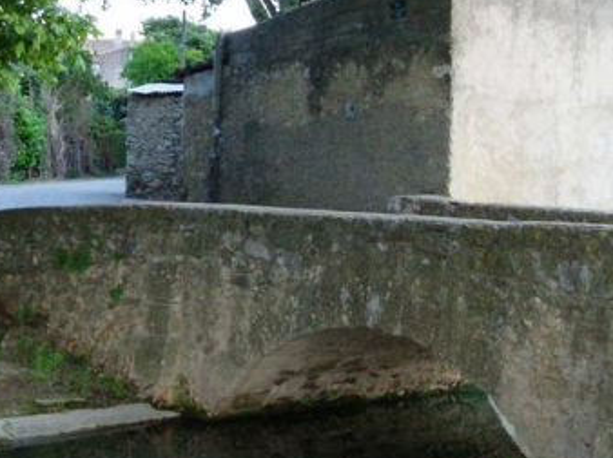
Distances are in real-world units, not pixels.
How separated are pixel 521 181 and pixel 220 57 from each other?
5.75 metres

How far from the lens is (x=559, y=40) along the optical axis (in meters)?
11.2

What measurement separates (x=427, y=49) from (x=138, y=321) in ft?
12.6

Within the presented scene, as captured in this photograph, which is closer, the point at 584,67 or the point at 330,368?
the point at 330,368

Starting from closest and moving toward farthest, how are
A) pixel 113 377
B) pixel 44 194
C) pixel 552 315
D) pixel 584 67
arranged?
pixel 552 315 < pixel 113 377 < pixel 584 67 < pixel 44 194

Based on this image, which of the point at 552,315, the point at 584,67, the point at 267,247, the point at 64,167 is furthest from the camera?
the point at 64,167

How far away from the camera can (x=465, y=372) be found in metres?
6.24

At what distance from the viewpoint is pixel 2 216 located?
1073 cm

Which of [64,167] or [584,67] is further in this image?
[64,167]

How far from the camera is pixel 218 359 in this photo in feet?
28.3

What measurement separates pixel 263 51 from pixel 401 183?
3884mm

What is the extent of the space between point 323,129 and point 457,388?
349 centimetres

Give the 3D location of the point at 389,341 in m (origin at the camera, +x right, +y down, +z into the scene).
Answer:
(0.67, 0.91, 8.75)

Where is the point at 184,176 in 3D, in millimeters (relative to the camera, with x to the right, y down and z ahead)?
(-1936, -834, 16911)

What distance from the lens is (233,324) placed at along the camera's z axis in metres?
8.41

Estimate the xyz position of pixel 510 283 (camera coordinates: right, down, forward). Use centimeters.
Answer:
(112, 30, 593)

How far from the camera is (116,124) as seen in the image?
33.5 m

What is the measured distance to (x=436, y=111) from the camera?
10293mm

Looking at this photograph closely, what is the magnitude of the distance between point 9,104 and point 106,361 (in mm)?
20853

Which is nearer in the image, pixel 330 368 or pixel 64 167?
pixel 330 368

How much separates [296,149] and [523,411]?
724 cm

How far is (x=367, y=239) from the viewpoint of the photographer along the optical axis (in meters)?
7.06

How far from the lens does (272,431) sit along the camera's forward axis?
883 centimetres
